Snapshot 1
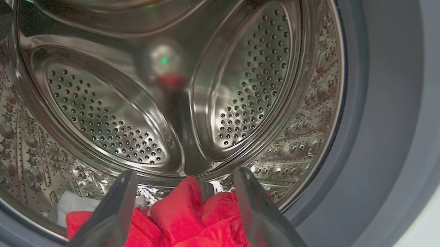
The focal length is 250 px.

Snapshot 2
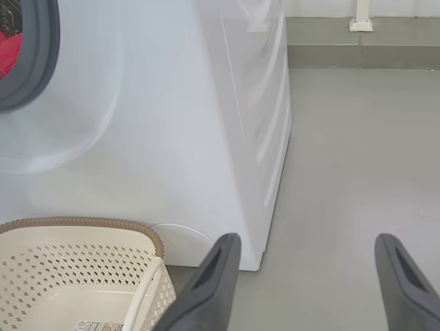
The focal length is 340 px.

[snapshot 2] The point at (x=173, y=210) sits 443 millimeters from the camera.
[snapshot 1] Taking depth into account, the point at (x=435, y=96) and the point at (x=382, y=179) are 45 millimeters apart.
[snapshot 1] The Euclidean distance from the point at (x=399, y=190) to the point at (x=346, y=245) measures 44 millimeters.
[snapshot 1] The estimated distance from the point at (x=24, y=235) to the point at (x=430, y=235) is 293 millimeters.
